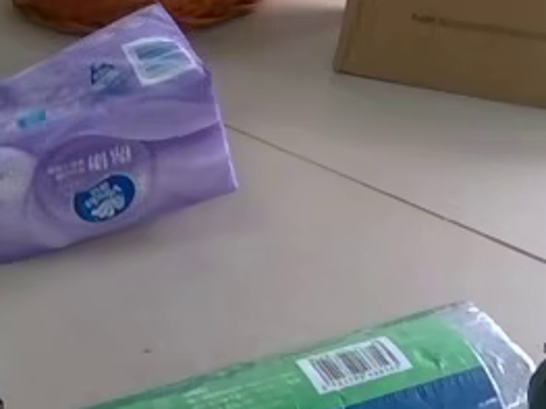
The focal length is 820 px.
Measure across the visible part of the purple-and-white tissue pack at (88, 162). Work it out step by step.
Physical size ≈ 8.2 cm
Edge pixels: (53, 58), (112, 230)
Size in pixels = sqrt((112 - 53)^2 + (230 - 58)^2) = 182 px
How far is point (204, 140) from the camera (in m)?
0.34
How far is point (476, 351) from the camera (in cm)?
24.3
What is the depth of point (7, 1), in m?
0.60
